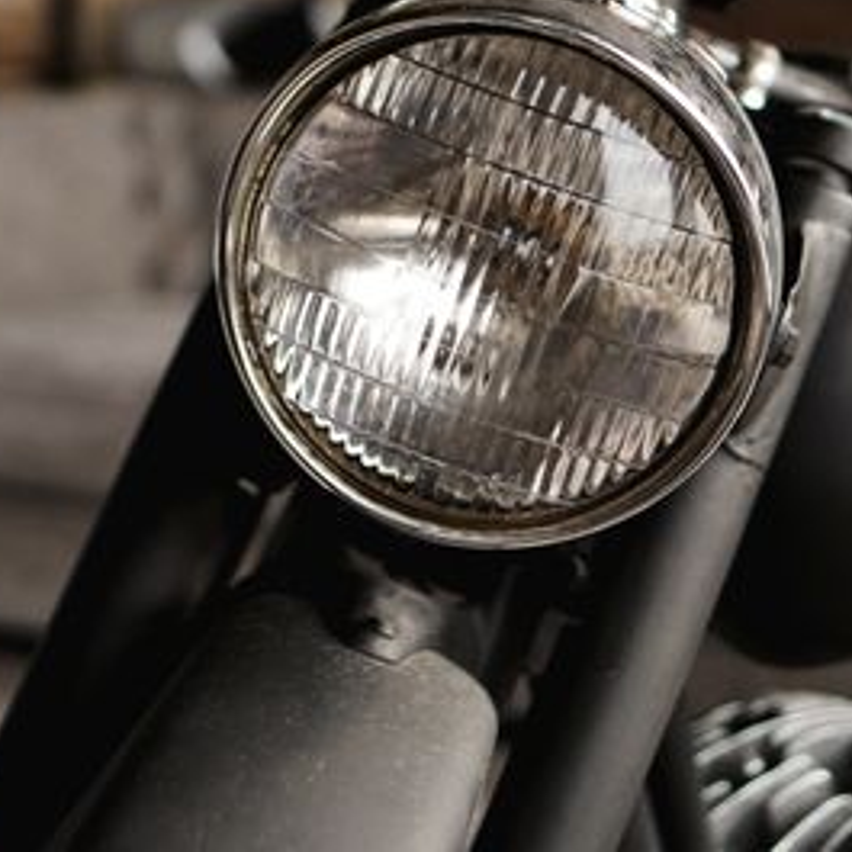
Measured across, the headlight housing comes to 21.3 cm.
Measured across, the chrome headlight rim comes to 20.6 cm.
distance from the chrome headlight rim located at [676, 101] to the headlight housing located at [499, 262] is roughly 9.9 cm
